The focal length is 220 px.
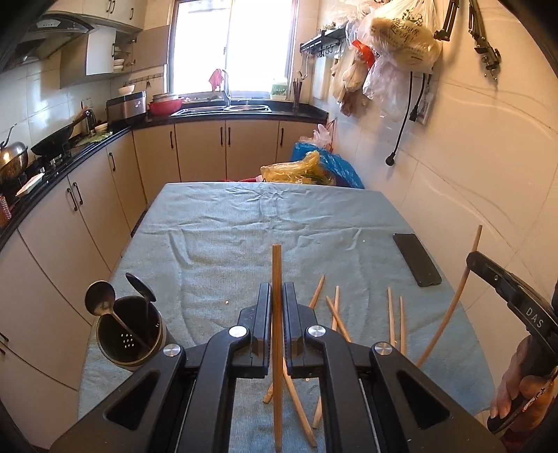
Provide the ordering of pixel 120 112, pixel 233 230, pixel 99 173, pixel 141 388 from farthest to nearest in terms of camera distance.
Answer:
1. pixel 120 112
2. pixel 99 173
3. pixel 233 230
4. pixel 141 388

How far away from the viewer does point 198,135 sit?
130.2cm

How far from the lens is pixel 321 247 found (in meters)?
0.425

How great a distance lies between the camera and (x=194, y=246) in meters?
0.391

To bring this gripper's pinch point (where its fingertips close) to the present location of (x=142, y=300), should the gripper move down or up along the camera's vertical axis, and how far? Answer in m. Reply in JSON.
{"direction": "down", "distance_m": 0.037}

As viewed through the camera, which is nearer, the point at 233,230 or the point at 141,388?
the point at 141,388

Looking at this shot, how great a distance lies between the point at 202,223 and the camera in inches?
17.65

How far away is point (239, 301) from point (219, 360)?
0.853 feet

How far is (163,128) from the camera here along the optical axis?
1.217m

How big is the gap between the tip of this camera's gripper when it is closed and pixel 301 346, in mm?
59

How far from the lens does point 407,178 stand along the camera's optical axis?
25.36 inches

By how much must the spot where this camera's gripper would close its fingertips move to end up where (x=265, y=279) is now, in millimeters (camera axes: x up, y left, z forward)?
(-43, 19, 221)

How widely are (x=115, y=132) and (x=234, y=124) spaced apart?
2.733 ft

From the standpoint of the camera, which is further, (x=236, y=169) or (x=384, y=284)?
(x=236, y=169)

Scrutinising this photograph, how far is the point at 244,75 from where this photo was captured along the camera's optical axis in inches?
60.96

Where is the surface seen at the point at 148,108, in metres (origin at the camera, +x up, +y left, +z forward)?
(1.028, 1.057, 1.307)

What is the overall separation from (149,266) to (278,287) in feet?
1.067

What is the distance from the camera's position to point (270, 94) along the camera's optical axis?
1.655 metres

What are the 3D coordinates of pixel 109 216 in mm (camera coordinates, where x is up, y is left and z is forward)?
(101, 1034, 1020)

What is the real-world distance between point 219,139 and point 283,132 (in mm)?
449

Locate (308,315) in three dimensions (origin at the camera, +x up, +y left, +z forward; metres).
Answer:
(-0.037, -0.014, 0.092)

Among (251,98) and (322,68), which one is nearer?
(322,68)

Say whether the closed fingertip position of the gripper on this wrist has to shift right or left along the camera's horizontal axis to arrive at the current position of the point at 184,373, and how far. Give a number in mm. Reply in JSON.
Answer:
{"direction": "left", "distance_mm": 34}

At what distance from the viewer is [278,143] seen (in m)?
1.421

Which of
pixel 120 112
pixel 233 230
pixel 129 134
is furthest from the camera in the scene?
pixel 129 134

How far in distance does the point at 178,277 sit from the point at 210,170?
4.350ft

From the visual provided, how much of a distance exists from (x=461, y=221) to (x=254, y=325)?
0.616m
